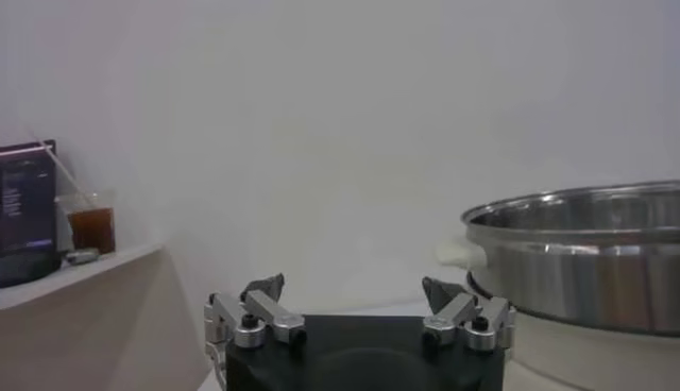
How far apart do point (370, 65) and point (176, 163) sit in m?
0.479

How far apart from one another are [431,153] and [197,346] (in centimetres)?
69.8

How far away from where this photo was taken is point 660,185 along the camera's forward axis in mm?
428

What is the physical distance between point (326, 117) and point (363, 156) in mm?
115

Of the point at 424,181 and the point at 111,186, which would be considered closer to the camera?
the point at 424,181

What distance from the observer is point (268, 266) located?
2.575ft

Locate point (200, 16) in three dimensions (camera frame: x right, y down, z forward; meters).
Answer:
(-0.309, -0.393, 0.756)

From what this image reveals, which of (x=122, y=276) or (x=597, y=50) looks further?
(x=122, y=276)

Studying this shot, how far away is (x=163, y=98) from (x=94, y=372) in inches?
27.03

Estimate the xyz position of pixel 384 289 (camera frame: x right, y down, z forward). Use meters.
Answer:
(0.092, 0.201, 0.761)

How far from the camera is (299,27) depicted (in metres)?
0.738

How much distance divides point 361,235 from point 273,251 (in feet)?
0.658

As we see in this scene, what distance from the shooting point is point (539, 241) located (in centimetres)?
29.7

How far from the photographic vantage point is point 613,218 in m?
0.448

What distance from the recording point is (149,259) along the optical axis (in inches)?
31.96

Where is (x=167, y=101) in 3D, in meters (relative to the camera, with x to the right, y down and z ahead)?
(-0.390, -0.213, 0.777)

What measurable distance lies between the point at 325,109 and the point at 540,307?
564 mm

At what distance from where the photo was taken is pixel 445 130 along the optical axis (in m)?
0.726

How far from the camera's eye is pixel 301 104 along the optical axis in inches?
29.52

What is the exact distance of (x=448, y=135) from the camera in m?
0.726

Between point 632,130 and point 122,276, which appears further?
point 122,276
